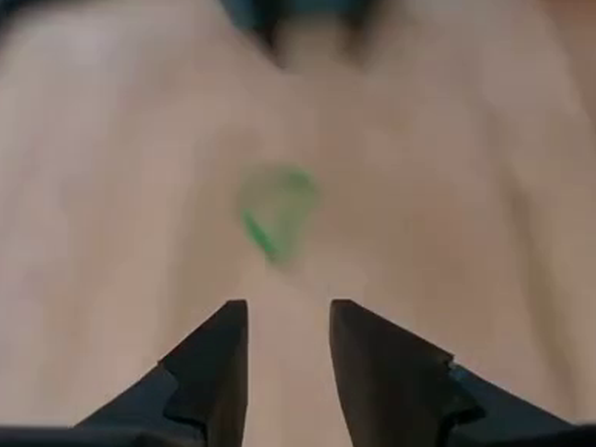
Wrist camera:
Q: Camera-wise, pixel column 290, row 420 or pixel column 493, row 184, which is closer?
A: pixel column 290, row 420
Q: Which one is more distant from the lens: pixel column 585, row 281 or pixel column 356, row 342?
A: pixel column 585, row 281
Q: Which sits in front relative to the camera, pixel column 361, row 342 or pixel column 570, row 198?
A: pixel column 361, row 342
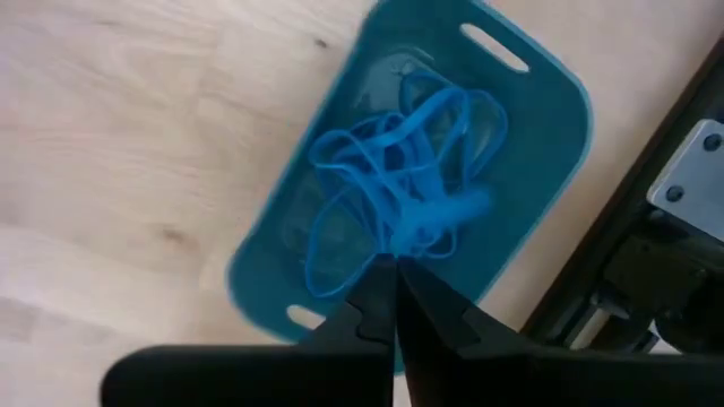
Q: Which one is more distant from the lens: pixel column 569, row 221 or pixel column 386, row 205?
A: pixel column 569, row 221
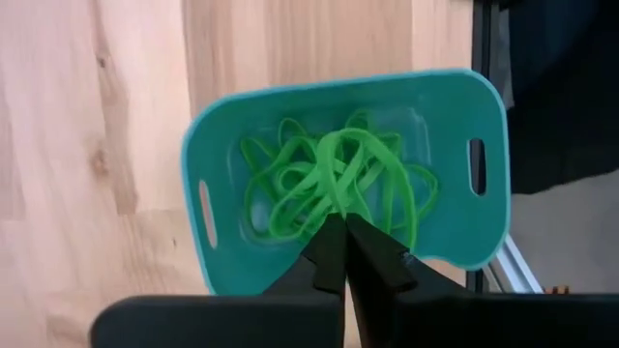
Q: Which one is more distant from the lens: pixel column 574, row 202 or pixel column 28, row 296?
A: pixel column 574, row 202
